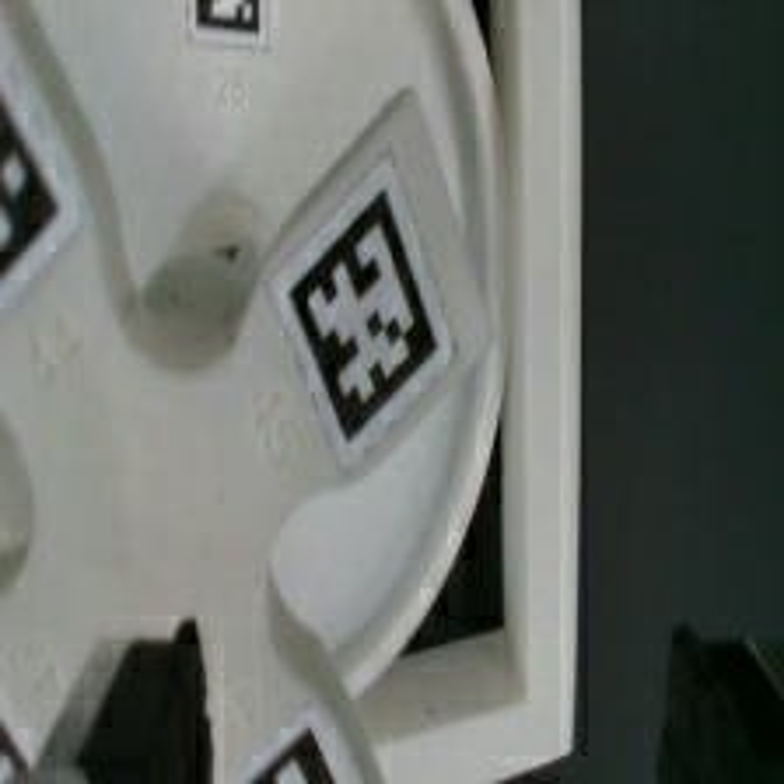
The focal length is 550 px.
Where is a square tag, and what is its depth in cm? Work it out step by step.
Pixel: (362, 316)
Edge pixels: (290, 341), (433, 284)
Size in pixels = sqrt((433 - 290)^2 + (341 - 284)^2) = 154 px
Physical size: about 2.7 cm
Distance = focal length * physical size / size in pixels = 550 * 2.7 / 154 = 9.6 cm
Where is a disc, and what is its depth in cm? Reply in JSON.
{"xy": [246, 141], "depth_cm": 19.7}
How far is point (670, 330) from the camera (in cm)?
23.7
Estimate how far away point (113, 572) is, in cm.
10.1
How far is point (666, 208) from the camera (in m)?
0.227
